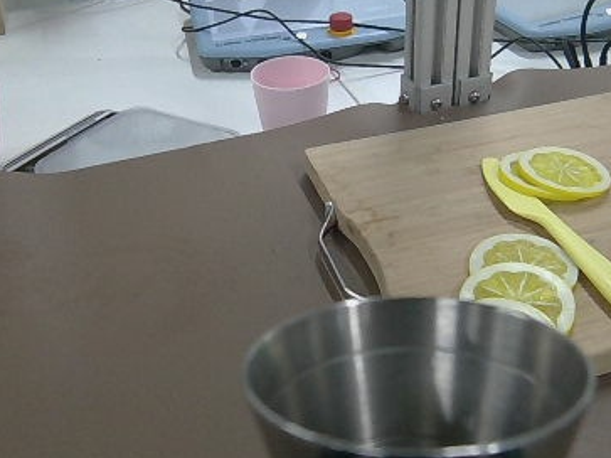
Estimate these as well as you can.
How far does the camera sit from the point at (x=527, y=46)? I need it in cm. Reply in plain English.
The depth of the point at (x=527, y=46) is 91.7 cm.
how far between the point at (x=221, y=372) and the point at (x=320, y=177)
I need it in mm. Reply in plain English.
The actual distance between the point at (x=221, y=372) and the point at (x=320, y=177) is close to 162 mm.
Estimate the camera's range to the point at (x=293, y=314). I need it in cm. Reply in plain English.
The point at (x=293, y=314) sits 42.9 cm from the camera.
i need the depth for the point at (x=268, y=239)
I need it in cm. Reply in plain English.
Seen from the camera, the point at (x=268, y=239) lies at a depth of 48.6 cm.
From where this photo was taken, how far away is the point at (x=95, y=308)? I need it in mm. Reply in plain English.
Along the camera's viewing axis, the point at (x=95, y=308) is 443 mm out.
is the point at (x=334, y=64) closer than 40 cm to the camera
nope
